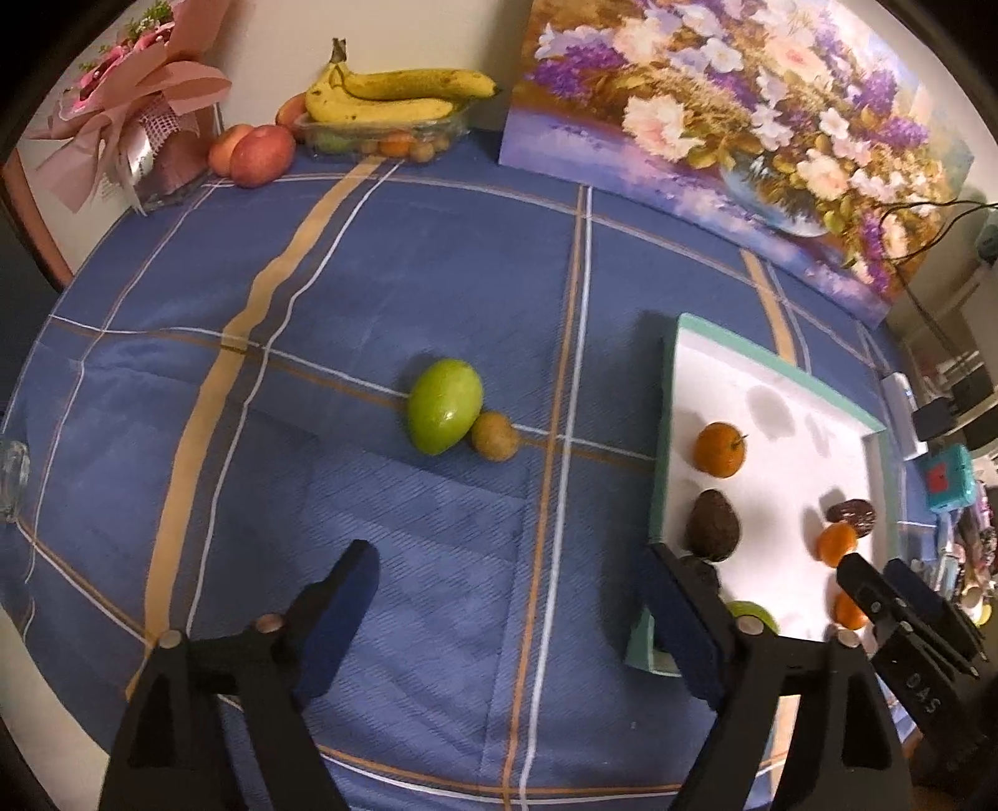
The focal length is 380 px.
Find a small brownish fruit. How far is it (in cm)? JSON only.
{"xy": [493, 435], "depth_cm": 19.5}
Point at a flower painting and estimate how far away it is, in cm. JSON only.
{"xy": [736, 159], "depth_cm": 26.0}
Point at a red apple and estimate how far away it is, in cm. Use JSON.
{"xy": [265, 153], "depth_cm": 24.7}
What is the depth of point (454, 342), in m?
0.232
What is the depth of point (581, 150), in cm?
29.7
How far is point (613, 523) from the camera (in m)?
0.205
